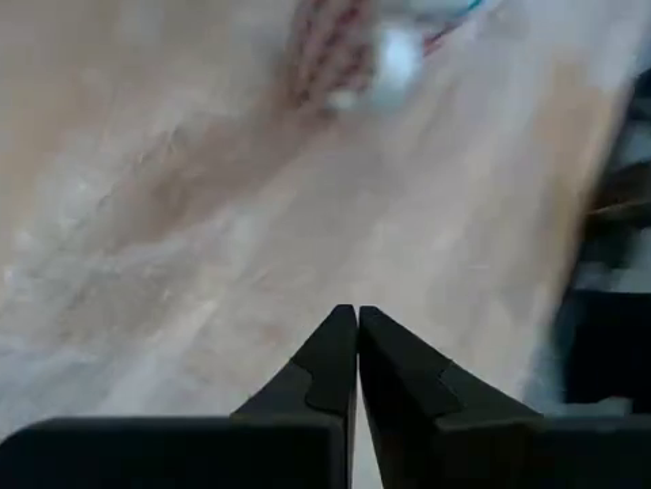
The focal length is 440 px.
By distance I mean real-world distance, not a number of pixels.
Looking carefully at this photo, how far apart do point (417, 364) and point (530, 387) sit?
24.7cm

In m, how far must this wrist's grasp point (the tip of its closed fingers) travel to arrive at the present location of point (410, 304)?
0.160

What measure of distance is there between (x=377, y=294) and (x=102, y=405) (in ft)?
0.498

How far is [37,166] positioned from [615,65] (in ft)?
1.454

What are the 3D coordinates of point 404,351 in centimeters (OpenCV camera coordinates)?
(1.4, 1.9, 7.8)

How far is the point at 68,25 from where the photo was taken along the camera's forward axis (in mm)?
229

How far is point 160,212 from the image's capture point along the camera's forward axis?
0.224 metres

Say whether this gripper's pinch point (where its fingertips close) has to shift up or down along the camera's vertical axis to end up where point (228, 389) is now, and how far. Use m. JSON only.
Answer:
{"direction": "down", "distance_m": 0.052}

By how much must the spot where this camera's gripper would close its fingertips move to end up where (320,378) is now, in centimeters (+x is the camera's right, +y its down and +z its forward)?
(-0.9, 0.1, -4.2)

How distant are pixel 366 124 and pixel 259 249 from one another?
10.9 cm

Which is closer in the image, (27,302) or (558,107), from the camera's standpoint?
(27,302)

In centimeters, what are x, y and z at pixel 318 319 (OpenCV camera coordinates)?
(-0.4, 4.1, 24.1)

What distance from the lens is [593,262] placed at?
0.315 m

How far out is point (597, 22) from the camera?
1.274 ft

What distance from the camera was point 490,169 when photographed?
1.013ft

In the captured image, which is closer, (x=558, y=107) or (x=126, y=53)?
(x=126, y=53)

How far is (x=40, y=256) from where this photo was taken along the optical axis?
201mm

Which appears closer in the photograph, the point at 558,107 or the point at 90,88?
the point at 90,88

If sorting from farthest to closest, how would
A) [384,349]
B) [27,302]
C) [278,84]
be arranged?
[278,84], [27,302], [384,349]

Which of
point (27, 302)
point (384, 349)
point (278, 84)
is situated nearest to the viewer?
point (384, 349)

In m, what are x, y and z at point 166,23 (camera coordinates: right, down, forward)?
(-0.091, -0.126, 0.249)

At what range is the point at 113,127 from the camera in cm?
22.6

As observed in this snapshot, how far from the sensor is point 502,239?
298 millimetres

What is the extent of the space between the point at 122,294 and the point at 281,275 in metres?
0.080

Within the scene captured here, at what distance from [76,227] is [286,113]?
0.431 feet

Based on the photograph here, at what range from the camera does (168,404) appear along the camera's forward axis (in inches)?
8.09

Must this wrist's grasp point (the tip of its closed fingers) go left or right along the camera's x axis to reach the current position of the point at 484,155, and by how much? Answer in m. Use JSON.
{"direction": "right", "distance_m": 0.103}
